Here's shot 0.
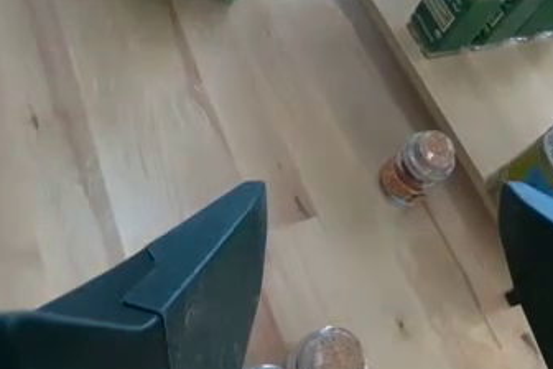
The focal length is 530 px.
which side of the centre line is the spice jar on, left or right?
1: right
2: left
1: right
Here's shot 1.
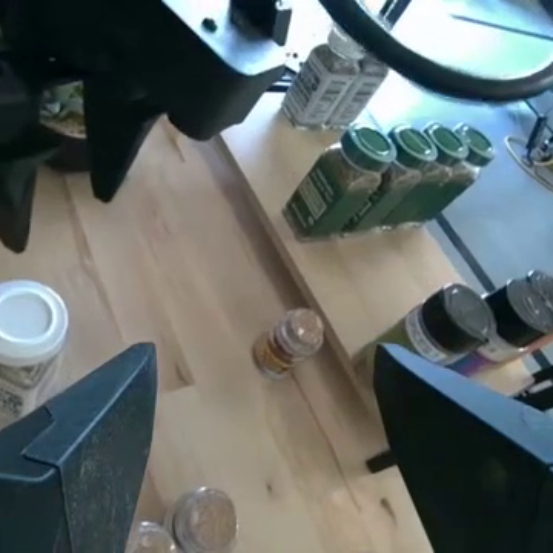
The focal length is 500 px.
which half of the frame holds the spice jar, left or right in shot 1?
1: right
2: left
2: left
